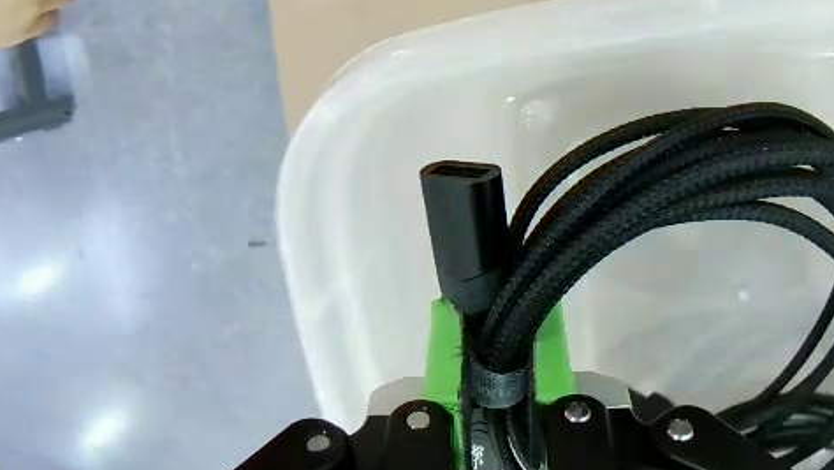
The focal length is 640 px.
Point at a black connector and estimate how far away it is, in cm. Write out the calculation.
Pixel: (463, 192)
Endpoints: (458, 162), (483, 310)
Span in pixels = sqrt((483 - 458)^2 + (310 - 162)^2) = 150 px
Actual span ≈ 3.2 cm
Depth = focal length * actual span / span in pixels = 640 * 3.2 / 150 = 13.7 cm
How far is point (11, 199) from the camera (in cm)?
152.8
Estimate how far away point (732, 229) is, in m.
0.217
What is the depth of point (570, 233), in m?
0.130
